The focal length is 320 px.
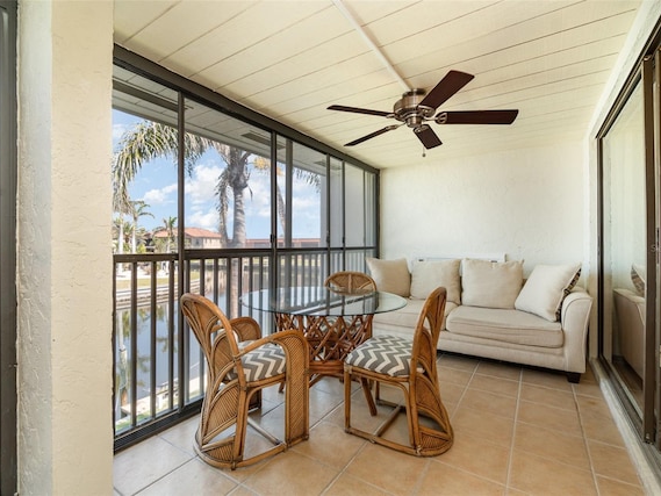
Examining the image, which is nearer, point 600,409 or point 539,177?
point 600,409

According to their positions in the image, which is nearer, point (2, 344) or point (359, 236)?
point (2, 344)

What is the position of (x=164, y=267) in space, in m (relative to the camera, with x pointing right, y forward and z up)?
(-1.10, 2.07, -0.13)

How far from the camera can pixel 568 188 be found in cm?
360

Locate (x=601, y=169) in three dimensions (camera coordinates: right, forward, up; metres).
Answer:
(2.45, 2.99, 0.72)

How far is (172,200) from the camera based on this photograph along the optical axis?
2.07 metres

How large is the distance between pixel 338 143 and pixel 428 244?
6.12ft

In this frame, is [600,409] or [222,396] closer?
[222,396]

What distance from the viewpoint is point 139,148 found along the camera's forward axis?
6.44ft

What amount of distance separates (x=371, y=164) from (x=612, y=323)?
3064mm

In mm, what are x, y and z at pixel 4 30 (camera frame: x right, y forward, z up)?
(-1300, 1230, 864)

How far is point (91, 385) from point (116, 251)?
0.95 meters

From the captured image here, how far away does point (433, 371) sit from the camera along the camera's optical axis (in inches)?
74.4

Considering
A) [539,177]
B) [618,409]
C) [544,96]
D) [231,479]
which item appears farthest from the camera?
[539,177]

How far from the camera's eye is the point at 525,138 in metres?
3.46

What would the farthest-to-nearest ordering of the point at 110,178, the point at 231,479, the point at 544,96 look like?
the point at 544,96 > the point at 231,479 > the point at 110,178

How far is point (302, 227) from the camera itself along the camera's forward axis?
3.39m

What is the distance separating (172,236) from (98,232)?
1.00m

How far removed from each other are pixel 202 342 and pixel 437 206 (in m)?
3.59

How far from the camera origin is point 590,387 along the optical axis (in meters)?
2.55

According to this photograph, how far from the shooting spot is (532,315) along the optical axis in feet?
9.78

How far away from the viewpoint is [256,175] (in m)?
2.83

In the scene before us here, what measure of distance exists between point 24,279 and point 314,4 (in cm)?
169
